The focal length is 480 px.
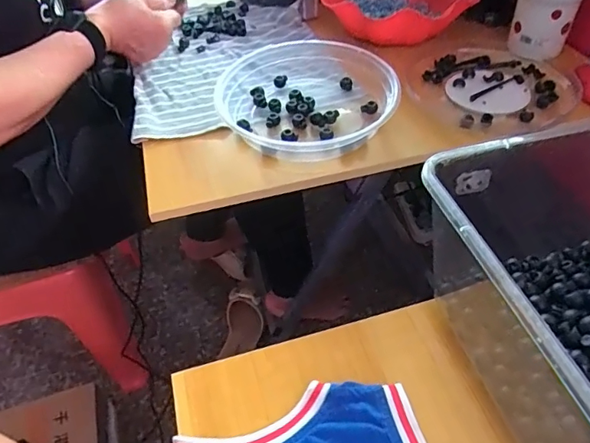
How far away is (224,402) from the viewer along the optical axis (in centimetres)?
37.5

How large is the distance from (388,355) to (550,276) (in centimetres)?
16.4

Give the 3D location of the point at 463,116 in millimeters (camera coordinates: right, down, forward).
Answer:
(209, -130, 600)

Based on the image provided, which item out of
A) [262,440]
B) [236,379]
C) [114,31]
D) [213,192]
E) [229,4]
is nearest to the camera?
[262,440]

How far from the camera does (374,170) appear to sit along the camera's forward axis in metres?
0.536

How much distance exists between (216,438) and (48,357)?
80.6cm

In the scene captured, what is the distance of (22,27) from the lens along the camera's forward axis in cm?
61.0

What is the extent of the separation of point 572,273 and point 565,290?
0.045 m

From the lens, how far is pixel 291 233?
1.106 m

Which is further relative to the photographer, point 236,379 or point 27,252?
point 27,252

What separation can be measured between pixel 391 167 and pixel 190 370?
304 mm

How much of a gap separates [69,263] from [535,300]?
0.610 m

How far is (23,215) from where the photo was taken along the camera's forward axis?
59.7 centimetres

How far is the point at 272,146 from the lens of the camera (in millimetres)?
520

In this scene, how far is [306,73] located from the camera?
67.9 cm

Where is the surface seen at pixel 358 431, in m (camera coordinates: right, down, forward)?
(0.047, 0.154, 0.352)

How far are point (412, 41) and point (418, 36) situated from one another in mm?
11

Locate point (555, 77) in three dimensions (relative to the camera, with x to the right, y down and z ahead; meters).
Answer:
(0.365, -0.201, 0.676)

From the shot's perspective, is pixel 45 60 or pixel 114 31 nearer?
pixel 45 60

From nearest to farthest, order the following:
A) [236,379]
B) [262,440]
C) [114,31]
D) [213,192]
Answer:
[262,440] → [236,379] → [213,192] → [114,31]

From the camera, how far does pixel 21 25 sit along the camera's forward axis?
610 millimetres

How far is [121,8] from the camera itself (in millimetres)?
618

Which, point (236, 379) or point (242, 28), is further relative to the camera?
point (242, 28)
